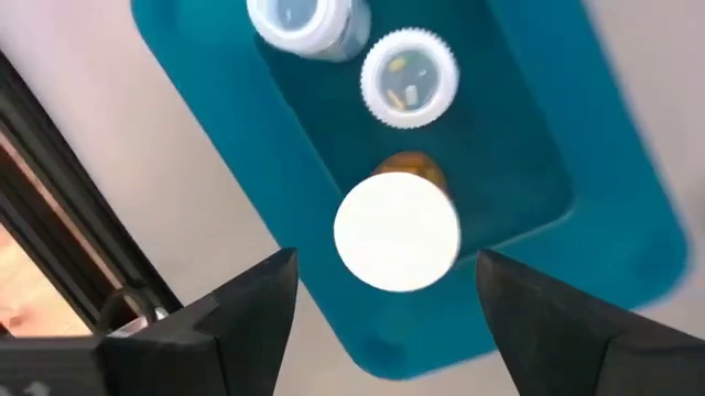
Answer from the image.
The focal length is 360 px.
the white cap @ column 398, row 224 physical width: 4.0 cm
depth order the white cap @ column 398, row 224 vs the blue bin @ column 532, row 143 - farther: the blue bin
